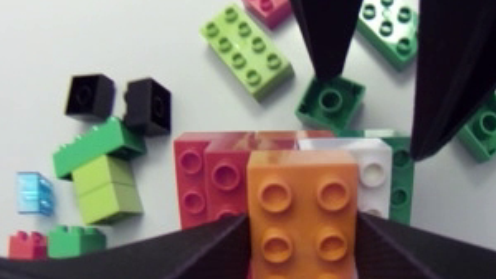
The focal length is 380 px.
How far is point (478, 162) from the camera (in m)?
0.21
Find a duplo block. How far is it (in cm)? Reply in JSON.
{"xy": [238, 42], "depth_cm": 23.6}
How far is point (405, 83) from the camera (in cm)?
23.3
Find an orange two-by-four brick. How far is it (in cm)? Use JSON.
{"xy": [301, 180], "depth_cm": 10.7}
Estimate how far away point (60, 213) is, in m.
0.24
